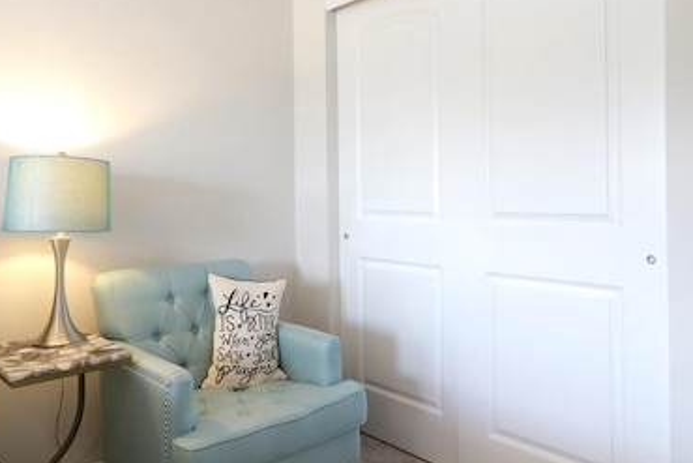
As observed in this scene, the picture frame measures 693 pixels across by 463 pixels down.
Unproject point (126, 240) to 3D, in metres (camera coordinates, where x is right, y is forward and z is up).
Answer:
(-0.95, 2.42, -0.04)

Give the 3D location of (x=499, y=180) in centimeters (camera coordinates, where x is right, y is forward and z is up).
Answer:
(58, 216, 20)

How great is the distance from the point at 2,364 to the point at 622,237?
1.98m

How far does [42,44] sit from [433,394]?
2.16m

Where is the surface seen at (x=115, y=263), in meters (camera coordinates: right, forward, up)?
(-0.98, 2.39, -0.13)

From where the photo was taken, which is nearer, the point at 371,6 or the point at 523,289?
the point at 523,289

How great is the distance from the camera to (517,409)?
2.17 meters

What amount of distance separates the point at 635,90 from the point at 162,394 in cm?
175

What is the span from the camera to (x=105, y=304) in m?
2.11

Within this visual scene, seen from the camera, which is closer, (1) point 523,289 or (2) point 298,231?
(1) point 523,289

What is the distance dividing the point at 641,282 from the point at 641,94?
59 cm

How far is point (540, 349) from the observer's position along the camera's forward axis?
2.10 meters

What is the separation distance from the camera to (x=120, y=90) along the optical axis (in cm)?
237

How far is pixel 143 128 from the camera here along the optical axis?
2.44 meters

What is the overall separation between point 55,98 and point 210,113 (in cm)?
69

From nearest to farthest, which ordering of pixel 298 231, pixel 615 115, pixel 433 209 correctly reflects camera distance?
pixel 615 115 < pixel 433 209 < pixel 298 231

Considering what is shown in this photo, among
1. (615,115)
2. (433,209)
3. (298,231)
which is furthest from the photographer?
(298,231)

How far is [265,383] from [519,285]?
3.41ft

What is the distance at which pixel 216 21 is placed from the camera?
268cm

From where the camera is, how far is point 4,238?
6.90 feet

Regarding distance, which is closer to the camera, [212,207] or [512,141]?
[512,141]

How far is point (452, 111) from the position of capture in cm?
231

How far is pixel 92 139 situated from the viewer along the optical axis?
2298 mm
